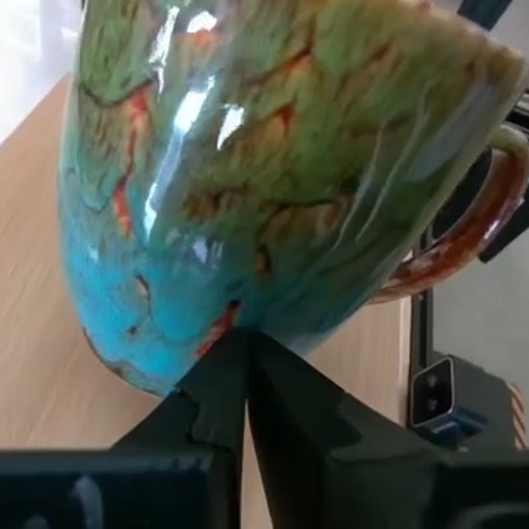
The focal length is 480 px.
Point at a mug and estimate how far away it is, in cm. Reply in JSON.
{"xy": [282, 120], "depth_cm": 8.0}
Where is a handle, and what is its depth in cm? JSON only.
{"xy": [457, 247], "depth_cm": 12.7}
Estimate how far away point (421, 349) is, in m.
0.377
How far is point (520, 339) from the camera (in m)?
1.516
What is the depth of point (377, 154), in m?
0.083
